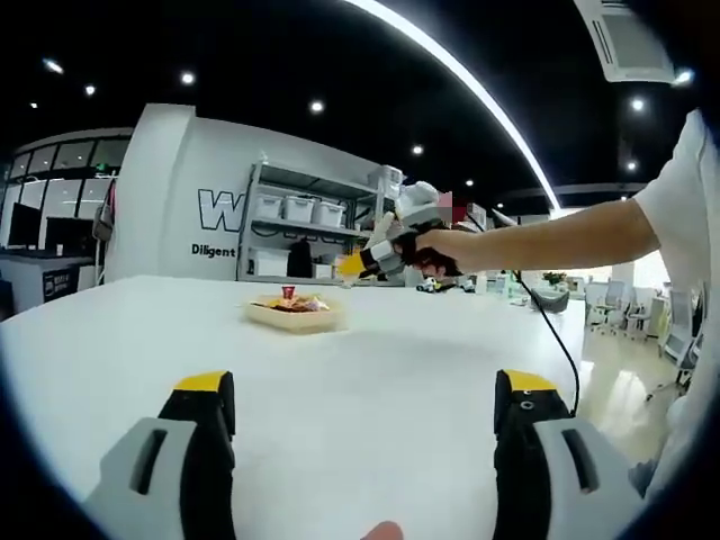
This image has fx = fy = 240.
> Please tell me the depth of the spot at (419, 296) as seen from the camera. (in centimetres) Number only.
113.7
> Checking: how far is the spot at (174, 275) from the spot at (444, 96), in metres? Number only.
3.770
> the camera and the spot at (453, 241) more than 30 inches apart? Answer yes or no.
No
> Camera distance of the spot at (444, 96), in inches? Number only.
86.5
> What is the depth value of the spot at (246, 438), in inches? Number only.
4.4
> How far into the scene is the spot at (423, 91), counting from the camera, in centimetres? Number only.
218.3
